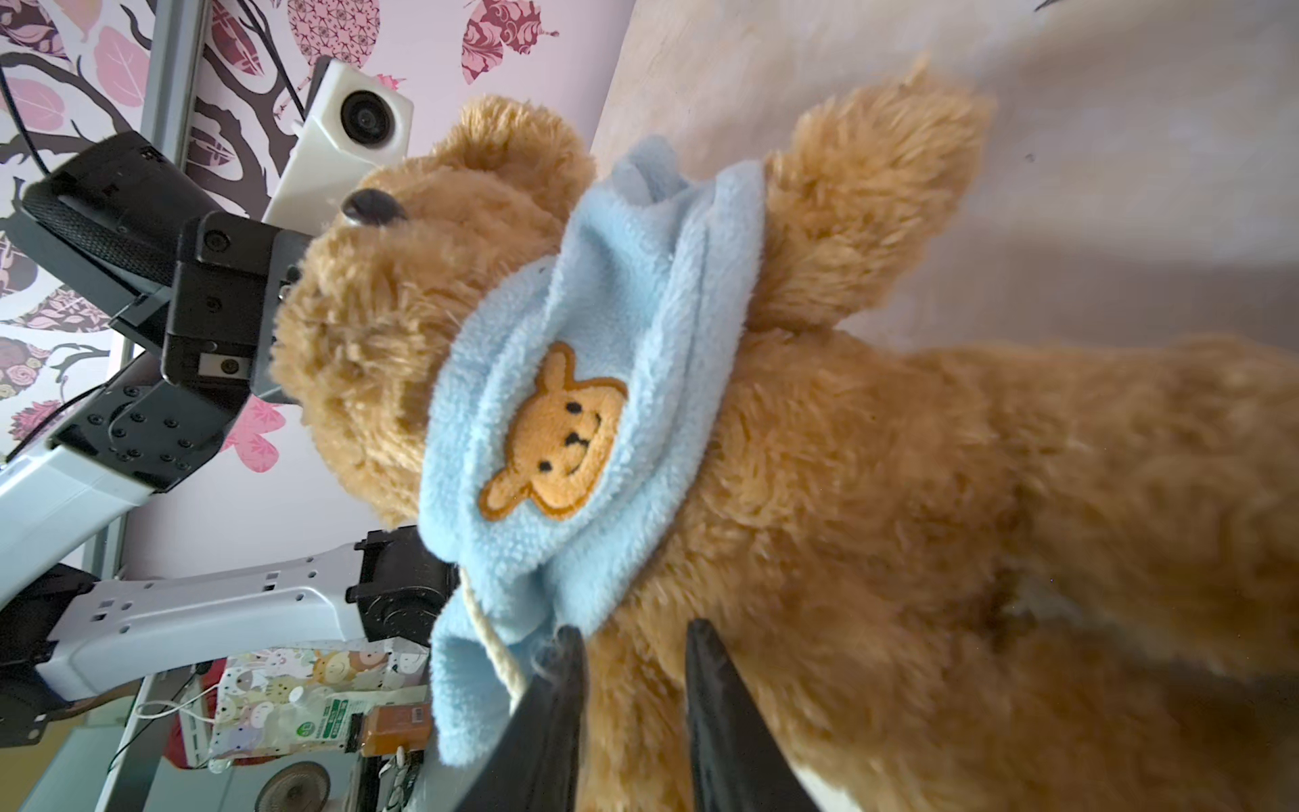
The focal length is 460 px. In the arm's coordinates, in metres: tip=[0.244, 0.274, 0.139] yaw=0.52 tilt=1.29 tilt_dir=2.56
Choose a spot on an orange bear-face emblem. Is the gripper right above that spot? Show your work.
Orange bear-face emblem: pixel (555, 435)
Spot straight below the gripper: (635, 645)
Offset right in the picture: about 0.009 m, after correcting for the viewing angle (in raw pixels, the point is left of the landing spot)
Offset up in the picture: about 0.035 m
Picture right, in the arm's axes = (cos(yaw), sin(yaw)) = (cos(0.52), sin(0.52)) = (0.868, 0.497)
Picture up, in the arm's axes = (-sin(yaw), cos(yaw)) = (-0.497, 0.868)
Move = offset right * picture right + offset up * picture up = 0.009 * (0.868, 0.497) + 0.035 * (-0.497, 0.868) = (-0.010, 0.035) m
Target = tip + move = (0.244, 0.274) + (-0.010, 0.035) = (0.234, 0.309) m
Length of the move = sqrt((-0.010)^2 + 0.035^2) = 0.036 m
Lined up (within 0.02 m)? 0.036 >= 0.02, so no
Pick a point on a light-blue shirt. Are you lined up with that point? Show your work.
Light-blue shirt: pixel (597, 317)
Spot straight below the gripper: (635, 645)
Offset right in the picture: about 0.021 m, after correcting for the viewing angle (in raw pixels, the point is left of the landing spot)
Offset up in the picture: about 0.057 m
Picture right, in the arm's axes = (cos(yaw), sin(yaw)) = (cos(0.52), sin(0.52)) = (0.868, 0.497)
Picture up, in the arm's axes = (-sin(yaw), cos(yaw)) = (-0.497, 0.868)
Move = offset right * picture right + offset up * picture up = 0.021 * (0.868, 0.497) + 0.057 * (-0.497, 0.868) = (-0.010, 0.060) m
Target = tip + move = (0.244, 0.274) + (-0.010, 0.060) = (0.234, 0.334) m
Length of the move = sqrt((-0.010)^2 + 0.060^2) = 0.061 m
Lined up (within 0.02 m)? 0.061 >= 0.02, so no
